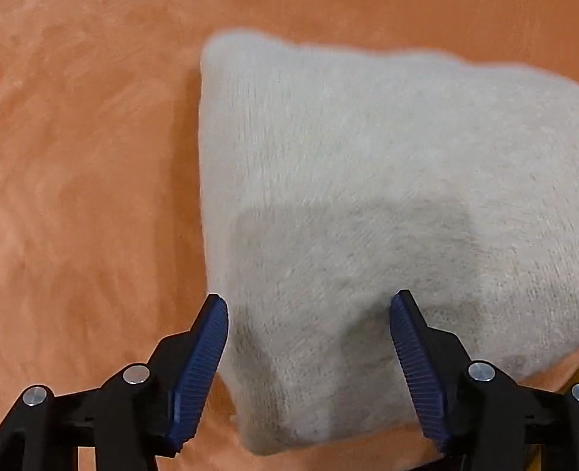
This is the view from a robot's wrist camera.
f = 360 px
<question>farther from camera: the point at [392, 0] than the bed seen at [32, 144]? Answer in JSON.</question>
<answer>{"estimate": true}</answer>
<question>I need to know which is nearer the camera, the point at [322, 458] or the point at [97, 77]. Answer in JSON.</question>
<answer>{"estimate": "point at [322, 458]"}</answer>
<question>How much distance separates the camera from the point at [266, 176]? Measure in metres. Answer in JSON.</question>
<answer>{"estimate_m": 0.166}</answer>
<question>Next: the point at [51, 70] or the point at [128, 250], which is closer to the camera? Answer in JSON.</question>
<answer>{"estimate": "point at [128, 250]"}</answer>
